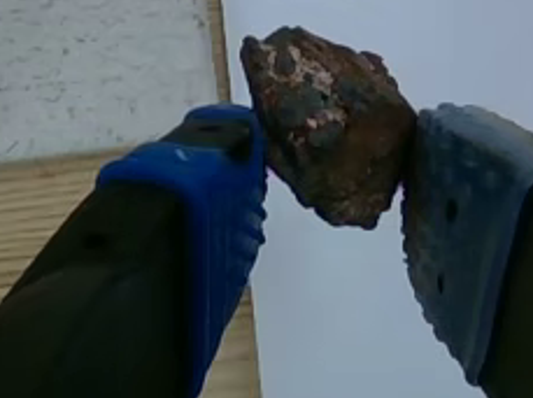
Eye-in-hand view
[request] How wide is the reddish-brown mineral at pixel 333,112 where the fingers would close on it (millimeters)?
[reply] Just about 21 mm.
